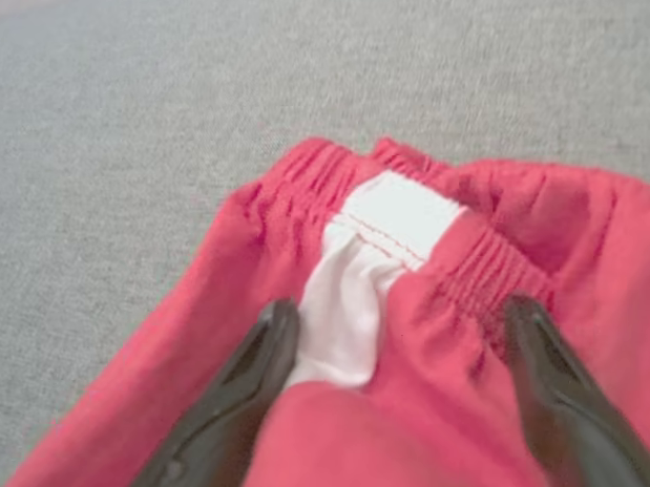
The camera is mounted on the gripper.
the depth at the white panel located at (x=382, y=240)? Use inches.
4.4 inches
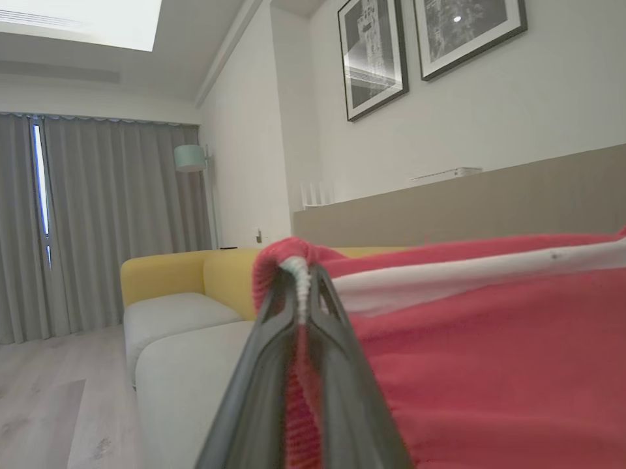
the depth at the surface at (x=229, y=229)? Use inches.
112.2 inches
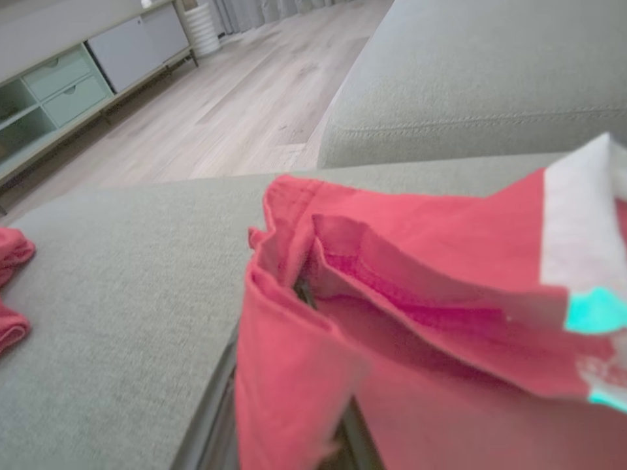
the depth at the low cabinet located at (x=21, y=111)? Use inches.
58.7 inches
